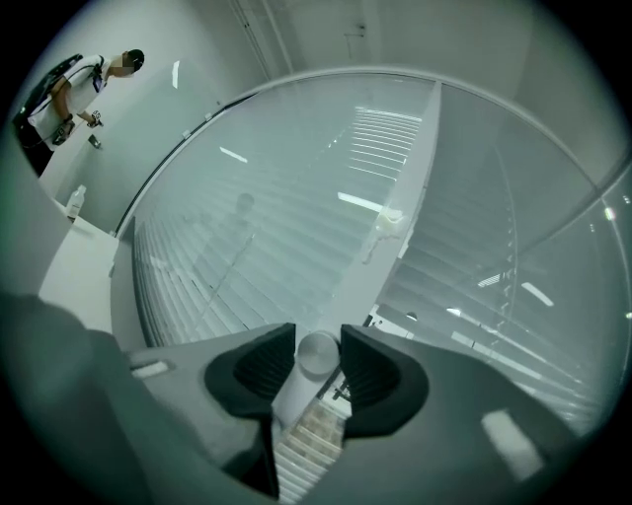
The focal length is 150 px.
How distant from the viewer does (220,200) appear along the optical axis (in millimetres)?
276

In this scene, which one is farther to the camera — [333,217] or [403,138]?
[403,138]

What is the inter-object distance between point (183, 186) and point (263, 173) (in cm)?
35.2

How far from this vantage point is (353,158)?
242mm

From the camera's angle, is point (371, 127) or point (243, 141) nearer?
point (371, 127)

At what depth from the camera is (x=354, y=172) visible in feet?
0.740

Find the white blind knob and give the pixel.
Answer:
(317, 354)

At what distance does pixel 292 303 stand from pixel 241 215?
178mm

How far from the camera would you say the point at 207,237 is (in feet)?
0.785

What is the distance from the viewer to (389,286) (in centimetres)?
14.3

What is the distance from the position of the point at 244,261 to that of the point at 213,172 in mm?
342

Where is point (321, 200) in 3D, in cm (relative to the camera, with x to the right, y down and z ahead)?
(0.7, -7.3, 21.3)

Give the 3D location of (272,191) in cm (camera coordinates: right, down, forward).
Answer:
(-7.8, -10.2, 24.6)

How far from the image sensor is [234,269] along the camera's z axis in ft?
0.643

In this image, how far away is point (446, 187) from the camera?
0.564 feet

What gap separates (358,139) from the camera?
266 millimetres

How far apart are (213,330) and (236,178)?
12.18 inches

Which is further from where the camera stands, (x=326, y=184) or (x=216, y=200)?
(x=216, y=200)
